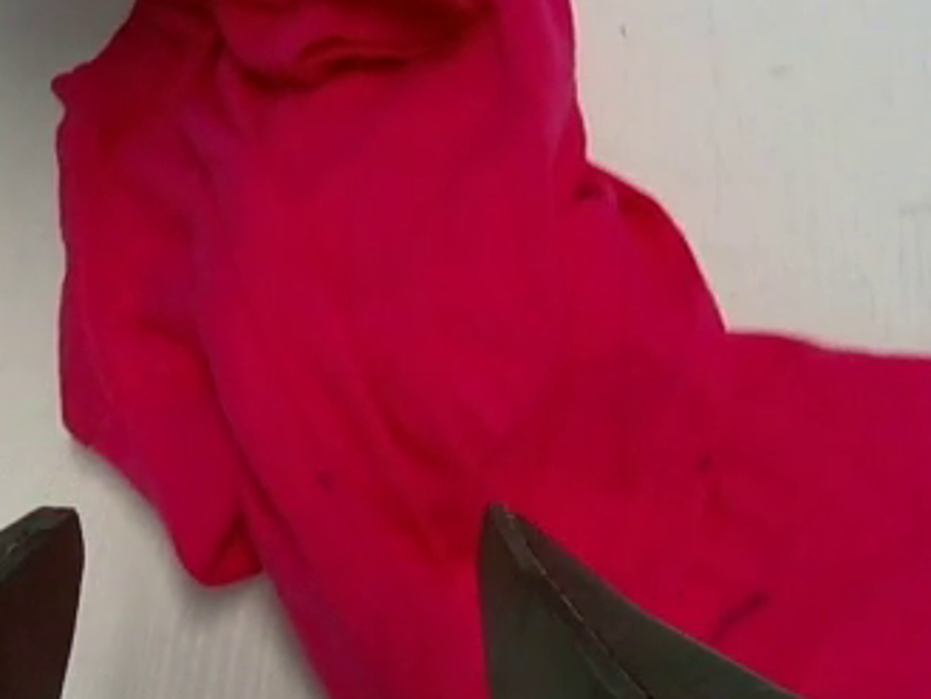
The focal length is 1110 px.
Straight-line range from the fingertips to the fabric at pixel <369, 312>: 14 centimeters.
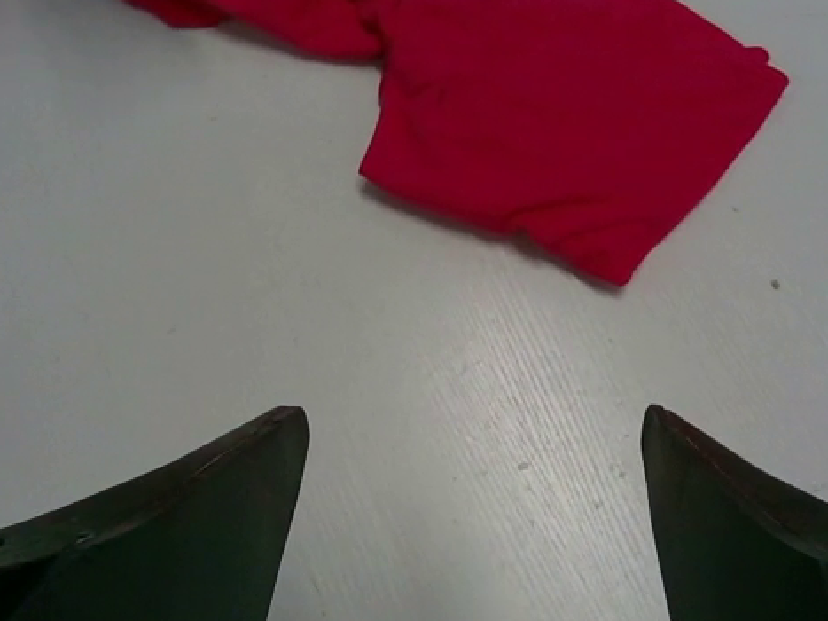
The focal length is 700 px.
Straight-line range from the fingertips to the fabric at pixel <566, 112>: 34 centimeters.
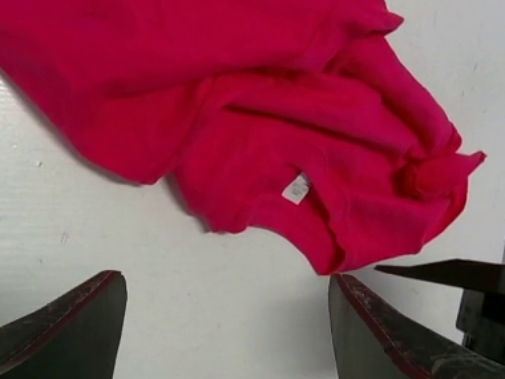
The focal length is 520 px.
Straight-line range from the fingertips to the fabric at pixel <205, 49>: 18 centimeters.
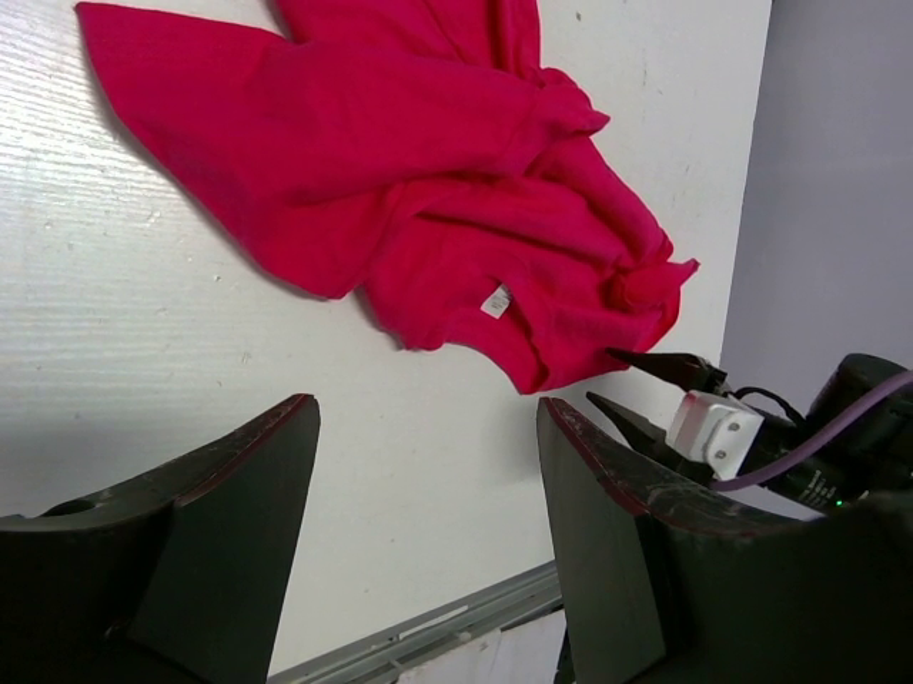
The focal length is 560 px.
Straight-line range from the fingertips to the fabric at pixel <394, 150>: 18 centimeters.
